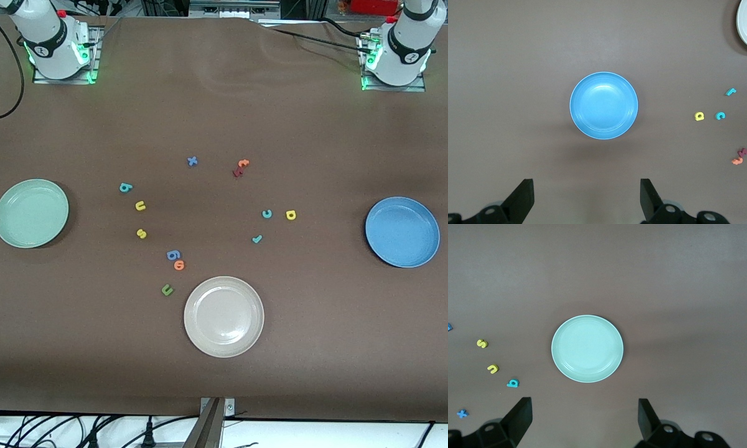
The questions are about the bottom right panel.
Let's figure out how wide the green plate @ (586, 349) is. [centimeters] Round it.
around 20 cm
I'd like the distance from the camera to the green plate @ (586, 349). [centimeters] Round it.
around 52 cm
